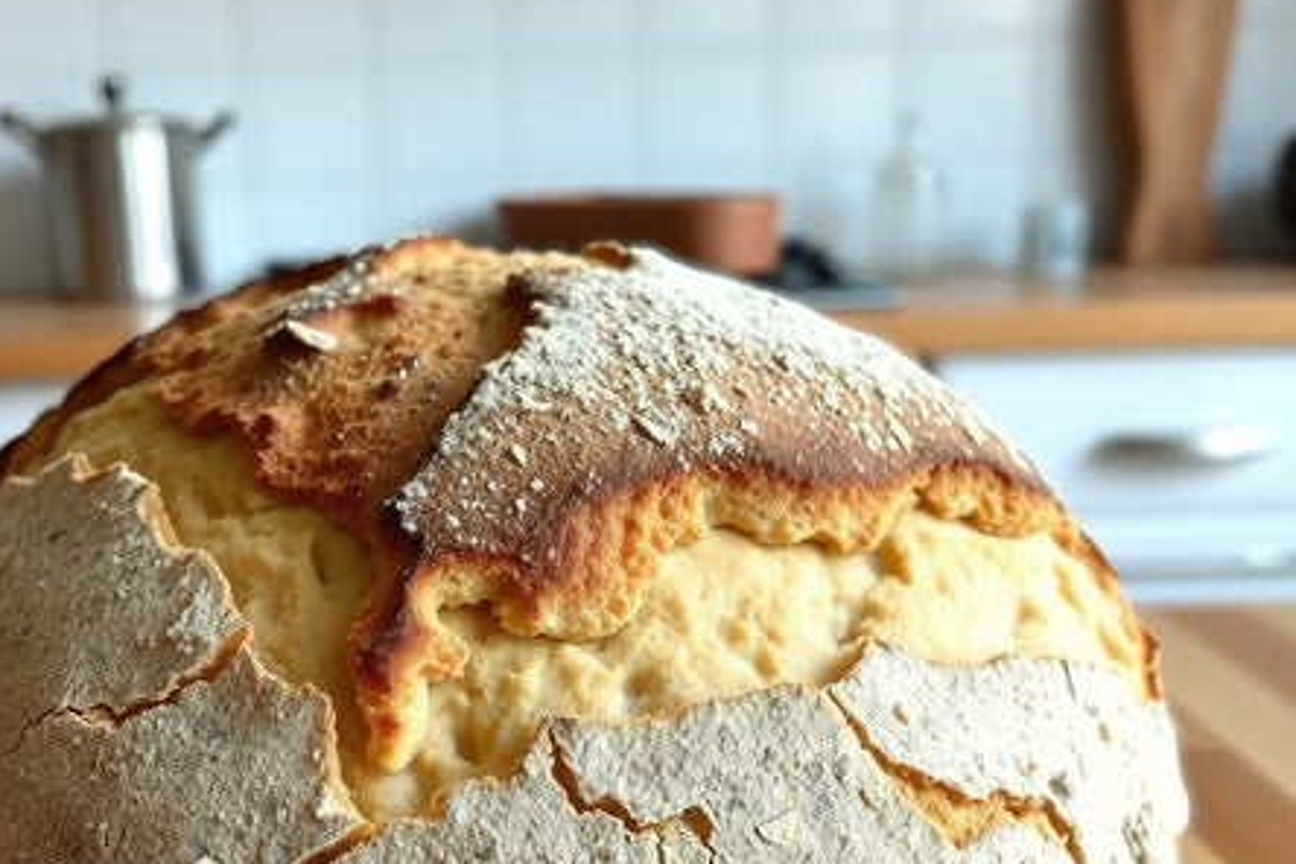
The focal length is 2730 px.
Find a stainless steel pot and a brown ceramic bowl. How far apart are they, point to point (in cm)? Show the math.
Stainless steel pot: pixel (121, 199), depth ≈ 234.1 cm
Brown ceramic bowl: pixel (655, 226), depth ≈ 221.5 cm
Gap in the image plane ≈ 45.3 cm
Depth gap = 234.1 - 221.5 = 12.6 cm
Distance = sqrt(gap in the image plane^2 + depth gap^2) = sqrt(45.3^2 + 12.6^2) = 47.0 cm
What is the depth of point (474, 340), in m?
1.08
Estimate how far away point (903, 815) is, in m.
1.01
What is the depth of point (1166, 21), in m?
2.39
